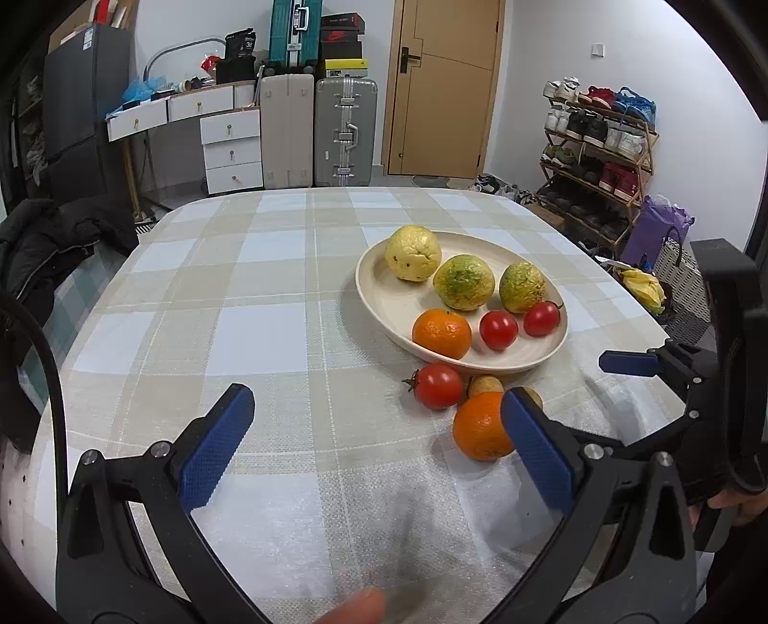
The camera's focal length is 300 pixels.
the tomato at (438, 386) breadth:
0.031m
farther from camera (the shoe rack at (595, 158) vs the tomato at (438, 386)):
the shoe rack
